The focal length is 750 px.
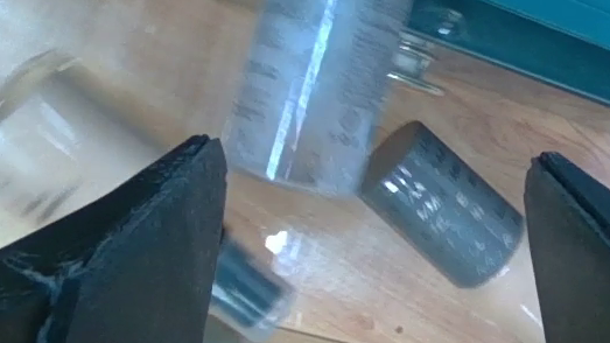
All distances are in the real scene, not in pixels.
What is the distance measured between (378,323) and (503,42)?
15.1cm

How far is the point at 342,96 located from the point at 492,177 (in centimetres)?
17.0

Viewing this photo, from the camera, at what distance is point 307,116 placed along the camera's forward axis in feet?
0.64

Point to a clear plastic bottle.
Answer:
[318,71]

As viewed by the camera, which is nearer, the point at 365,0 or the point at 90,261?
the point at 90,261

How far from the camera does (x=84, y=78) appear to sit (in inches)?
12.16

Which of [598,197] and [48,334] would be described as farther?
[598,197]

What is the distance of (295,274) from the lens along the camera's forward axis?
1.096ft

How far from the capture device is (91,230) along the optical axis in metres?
0.10

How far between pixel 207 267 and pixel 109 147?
7.50 inches

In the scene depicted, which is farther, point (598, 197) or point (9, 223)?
point (9, 223)

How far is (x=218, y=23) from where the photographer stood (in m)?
0.32

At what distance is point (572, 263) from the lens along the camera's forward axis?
0.360 ft

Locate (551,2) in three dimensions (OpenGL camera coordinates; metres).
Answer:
(0.058, 0.039, -0.169)

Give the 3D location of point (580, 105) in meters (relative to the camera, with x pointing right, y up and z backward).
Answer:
(0.132, 0.031, -0.348)

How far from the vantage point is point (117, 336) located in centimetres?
9.4

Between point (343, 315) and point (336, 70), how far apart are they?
0.17m

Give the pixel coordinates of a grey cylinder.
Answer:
[441,202]

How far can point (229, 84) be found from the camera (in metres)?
0.32
